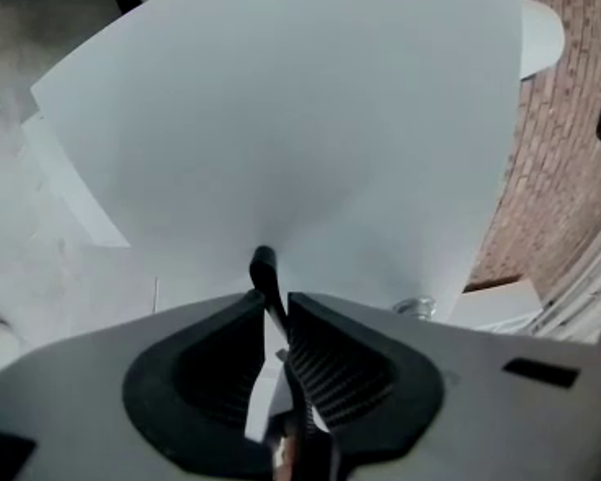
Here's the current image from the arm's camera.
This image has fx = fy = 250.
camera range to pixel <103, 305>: 51.9 cm
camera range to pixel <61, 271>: 40.4 cm
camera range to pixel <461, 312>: 166.9 cm
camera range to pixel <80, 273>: 45.2 cm
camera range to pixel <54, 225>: 38.2 cm
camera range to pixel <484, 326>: 156.6 cm
